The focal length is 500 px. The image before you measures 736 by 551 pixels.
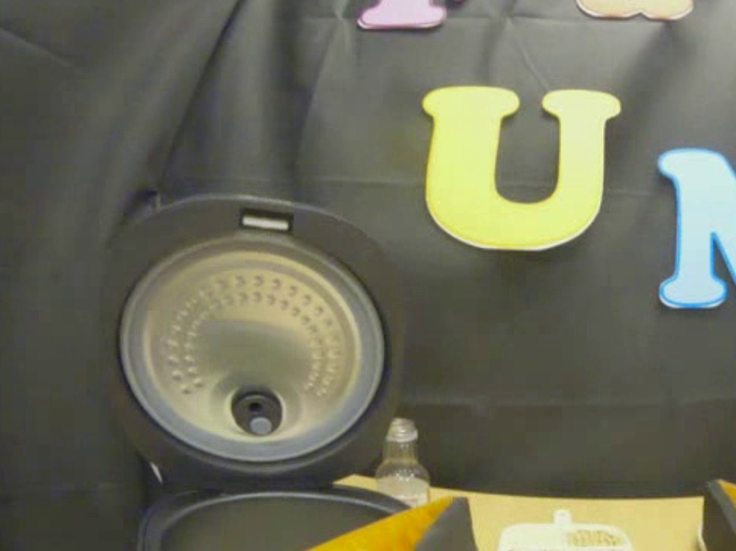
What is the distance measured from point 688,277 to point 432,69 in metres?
0.69

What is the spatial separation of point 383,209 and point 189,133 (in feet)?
1.64

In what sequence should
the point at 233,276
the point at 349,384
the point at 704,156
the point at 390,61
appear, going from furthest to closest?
the point at 390,61 → the point at 704,156 → the point at 349,384 → the point at 233,276

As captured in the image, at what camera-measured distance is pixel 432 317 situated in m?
0.83

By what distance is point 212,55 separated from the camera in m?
1.02

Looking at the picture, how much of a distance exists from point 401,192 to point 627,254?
0.43 metres

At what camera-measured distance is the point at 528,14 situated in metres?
0.87

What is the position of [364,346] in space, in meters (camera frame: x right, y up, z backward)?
(-0.005, -0.070, -0.436)

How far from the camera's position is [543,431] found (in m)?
0.76

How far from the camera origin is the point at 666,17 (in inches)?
29.94

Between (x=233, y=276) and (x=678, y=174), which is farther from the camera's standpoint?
(x=678, y=174)

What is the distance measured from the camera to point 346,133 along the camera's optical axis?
3.024ft

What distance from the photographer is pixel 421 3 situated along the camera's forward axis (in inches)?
37.39

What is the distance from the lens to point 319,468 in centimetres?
44.0

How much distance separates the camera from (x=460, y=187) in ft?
2.76

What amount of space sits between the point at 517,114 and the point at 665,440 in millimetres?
745

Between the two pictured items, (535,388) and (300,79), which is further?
(300,79)

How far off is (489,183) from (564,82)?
0.29 meters

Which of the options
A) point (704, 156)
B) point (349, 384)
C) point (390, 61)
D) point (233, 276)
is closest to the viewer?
point (233, 276)

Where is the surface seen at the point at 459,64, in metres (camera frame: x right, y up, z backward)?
(0.150, 0.482, -0.896)

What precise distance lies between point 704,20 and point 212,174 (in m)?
1.09

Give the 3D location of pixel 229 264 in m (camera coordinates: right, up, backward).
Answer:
(-0.111, 0.009, -0.373)

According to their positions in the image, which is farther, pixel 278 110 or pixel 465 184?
pixel 278 110
